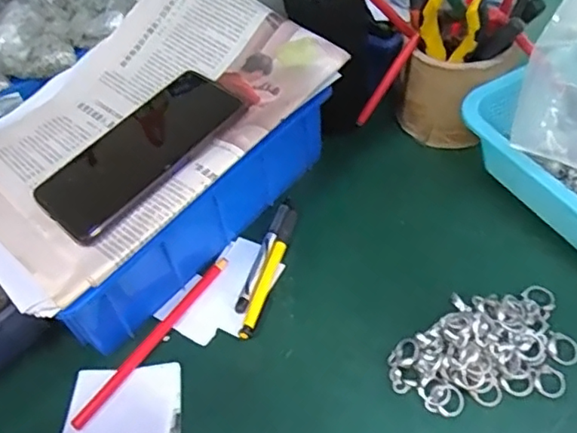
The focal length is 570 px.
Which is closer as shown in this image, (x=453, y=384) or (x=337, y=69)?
(x=453, y=384)

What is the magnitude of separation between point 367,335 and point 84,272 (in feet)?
0.665

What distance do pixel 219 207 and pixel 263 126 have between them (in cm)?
7.4

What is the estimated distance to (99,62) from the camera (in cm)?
48.8

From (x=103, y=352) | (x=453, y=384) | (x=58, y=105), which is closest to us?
(x=453, y=384)

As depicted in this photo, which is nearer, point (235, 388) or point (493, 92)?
point (235, 388)

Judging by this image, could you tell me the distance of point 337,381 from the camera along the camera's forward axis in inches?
15.74

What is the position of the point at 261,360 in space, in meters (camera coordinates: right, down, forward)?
(-0.020, 0.106, 0.417)

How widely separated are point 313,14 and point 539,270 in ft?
0.892

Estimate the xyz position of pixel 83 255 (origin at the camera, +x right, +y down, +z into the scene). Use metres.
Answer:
(-0.141, 0.027, 0.382)

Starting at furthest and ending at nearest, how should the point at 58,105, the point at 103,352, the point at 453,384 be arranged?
the point at 58,105 > the point at 103,352 > the point at 453,384

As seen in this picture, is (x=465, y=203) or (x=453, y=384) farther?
(x=465, y=203)

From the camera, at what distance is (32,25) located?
1773mm

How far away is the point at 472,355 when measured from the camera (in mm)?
374

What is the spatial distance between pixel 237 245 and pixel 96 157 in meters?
0.137

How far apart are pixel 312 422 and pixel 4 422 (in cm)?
22.2

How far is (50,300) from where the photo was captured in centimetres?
35.7

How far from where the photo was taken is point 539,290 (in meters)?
0.425

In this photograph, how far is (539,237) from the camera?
460mm

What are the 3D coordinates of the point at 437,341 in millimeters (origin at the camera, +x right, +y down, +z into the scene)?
(100, 84, 388)

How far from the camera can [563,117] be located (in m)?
0.414

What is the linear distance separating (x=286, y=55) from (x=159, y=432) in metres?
0.296

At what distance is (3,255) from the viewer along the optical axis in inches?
15.50
